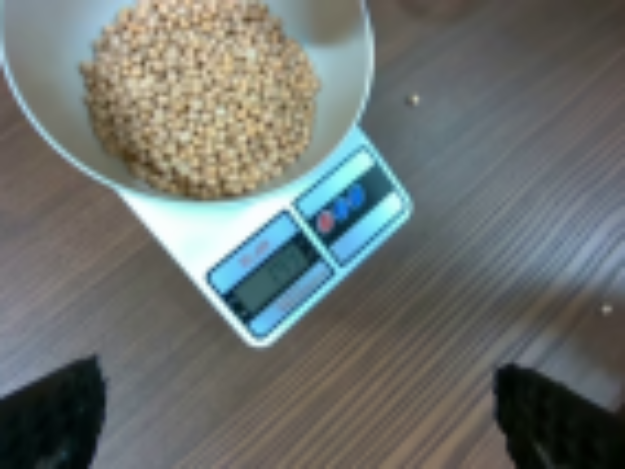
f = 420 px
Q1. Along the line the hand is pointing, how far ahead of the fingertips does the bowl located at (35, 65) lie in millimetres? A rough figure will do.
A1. 134 mm

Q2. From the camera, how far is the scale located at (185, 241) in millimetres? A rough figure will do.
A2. 257 mm

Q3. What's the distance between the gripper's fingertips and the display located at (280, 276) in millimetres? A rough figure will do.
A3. 180 mm

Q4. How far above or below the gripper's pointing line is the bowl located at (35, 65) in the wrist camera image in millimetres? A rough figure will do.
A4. Up: 58 mm

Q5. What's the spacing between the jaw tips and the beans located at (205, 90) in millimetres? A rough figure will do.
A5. 189 mm

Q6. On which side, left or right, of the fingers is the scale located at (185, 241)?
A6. Left

